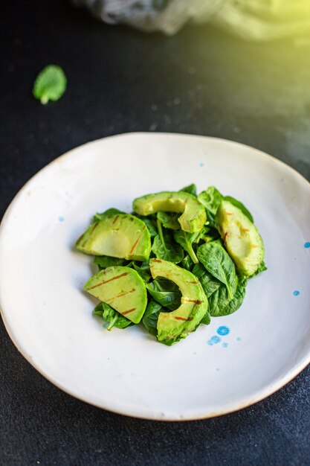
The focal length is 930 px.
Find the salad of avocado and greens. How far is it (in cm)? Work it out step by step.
Location: (172, 260)
Endpoints: (84, 287), (259, 237)
Size in pixels = sqrt((259 - 84)^2 + (287 - 237)^2) = 182 px
Physical size: about 14.7 cm
Distance = focal length * physical size / size in pixels = 930 * 14.7 / 182 = 75.1 cm
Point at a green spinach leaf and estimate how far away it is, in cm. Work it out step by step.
Location: (218, 264)
Endpoints: (205, 244), (235, 290)
Size in pixels = sqrt((235 - 205)^2 + (290 - 244)^2) = 55 px
Physical size: about 4.4 cm
Distance = focal length * physical size / size in pixels = 930 * 4.4 / 55 = 74.4 cm
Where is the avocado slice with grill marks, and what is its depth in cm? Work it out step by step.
Location: (187, 306)
Endpoints: (176, 265), (182, 337)
Size in pixels = sqrt((182 - 176)^2 + (337 - 265)^2) = 72 px
Physical size: about 5.5 cm
Distance = focal length * physical size / size in pixels = 930 * 5.5 / 72 = 71.0 cm
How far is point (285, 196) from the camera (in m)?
0.809
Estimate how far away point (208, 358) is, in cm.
71.5
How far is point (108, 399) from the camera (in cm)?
67.7
